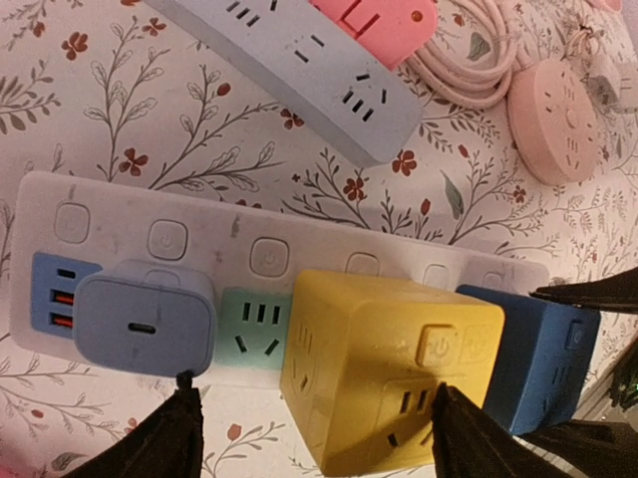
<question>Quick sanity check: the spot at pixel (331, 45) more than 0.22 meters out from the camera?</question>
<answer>No.</answer>
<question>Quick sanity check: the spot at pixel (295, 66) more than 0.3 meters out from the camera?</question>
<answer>No.</answer>
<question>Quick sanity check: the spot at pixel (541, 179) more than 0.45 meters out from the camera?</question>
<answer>No.</answer>
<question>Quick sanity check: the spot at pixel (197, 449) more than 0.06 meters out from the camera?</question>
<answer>Yes.</answer>
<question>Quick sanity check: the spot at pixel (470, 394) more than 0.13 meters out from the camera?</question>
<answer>No.</answer>
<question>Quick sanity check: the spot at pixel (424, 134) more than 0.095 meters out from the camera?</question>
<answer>Yes.</answer>
